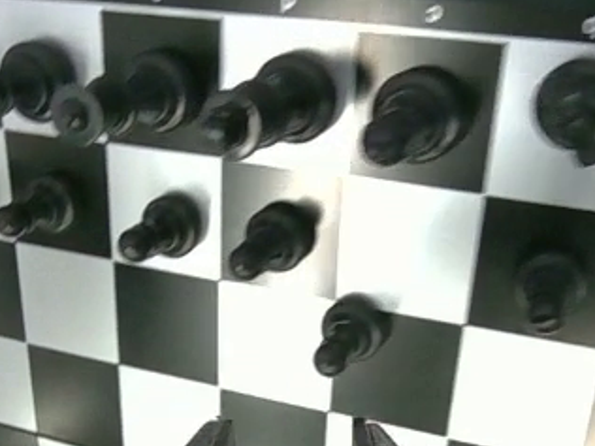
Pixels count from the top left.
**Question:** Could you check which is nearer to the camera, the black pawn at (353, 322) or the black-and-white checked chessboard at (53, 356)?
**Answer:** The black pawn.

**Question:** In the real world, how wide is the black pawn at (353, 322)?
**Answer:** Around 15 mm.

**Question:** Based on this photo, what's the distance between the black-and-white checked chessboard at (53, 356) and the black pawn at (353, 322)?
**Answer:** Around 97 mm.

